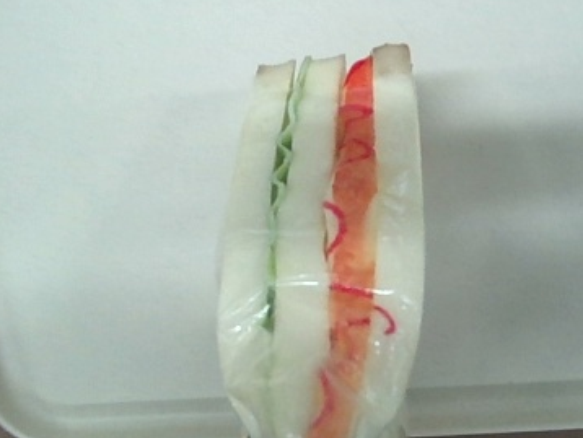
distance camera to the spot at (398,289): 130mm
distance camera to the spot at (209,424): 301mm
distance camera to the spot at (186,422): 303mm
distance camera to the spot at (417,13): 235mm
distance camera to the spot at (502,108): 240mm
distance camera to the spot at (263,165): 153mm
